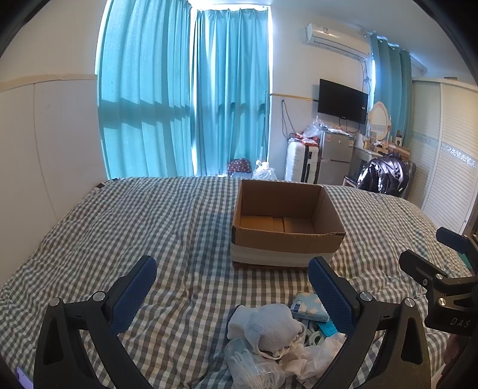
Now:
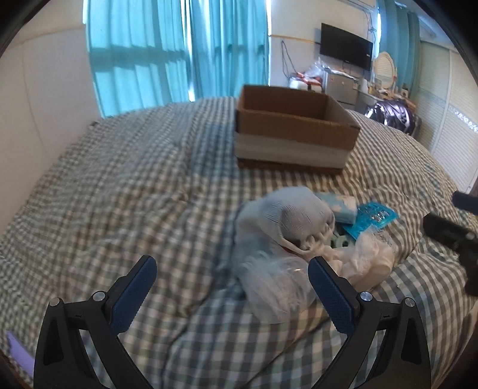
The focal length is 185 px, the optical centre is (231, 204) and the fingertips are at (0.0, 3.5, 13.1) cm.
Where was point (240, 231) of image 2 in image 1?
[231, 332]
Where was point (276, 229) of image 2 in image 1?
[255, 346]
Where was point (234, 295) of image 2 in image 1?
[224, 377]
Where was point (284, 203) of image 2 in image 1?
[262, 330]
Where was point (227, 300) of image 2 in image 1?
[219, 381]
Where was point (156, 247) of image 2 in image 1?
[164, 338]
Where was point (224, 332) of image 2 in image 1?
out of view
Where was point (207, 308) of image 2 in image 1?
[203, 385]
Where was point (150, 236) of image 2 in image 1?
[159, 329]
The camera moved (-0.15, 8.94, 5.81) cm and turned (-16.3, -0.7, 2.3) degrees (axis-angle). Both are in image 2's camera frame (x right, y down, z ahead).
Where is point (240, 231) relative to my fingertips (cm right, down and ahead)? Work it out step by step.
Match in image 1: (231, 332)
Lens distortion: too large to triangulate
Depth by eye ≈ 22.3 cm
Right of the camera = (x − centre x) × depth / focal length = (240 − 231) × 22.3 / 185 = 1.1 cm
Down from the camera = (y − centre y) × depth / focal length = (231 − 204) × 22.3 / 185 = 3.3 cm
From the fingertips = (right, down, depth) − fingertips = (1.1, 3.3, 22.3) − (0.0, 3.5, 13.1) = (1.1, -0.2, 9.2) cm
Would closing now pinch that exact spot? no
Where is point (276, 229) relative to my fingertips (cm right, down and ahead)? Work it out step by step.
Match in image 1: (255, 346)
Lens distortion: too large to triangulate
Depth by eye ≈ 14.9 cm
Right of the camera = (x − centre x) × depth / focal length = (276 − 231) × 14.9 / 185 = 3.6 cm
Down from the camera = (y − centre y) × depth / focal length = (229 − 204) × 14.9 / 185 = 2.0 cm
From the fingertips = (right, down, depth) − fingertips = (3.6, 2.0, 14.9) − (0.0, 3.5, 13.1) = (3.6, -1.5, 1.8) cm
Would closing now pinch that exact spot? no
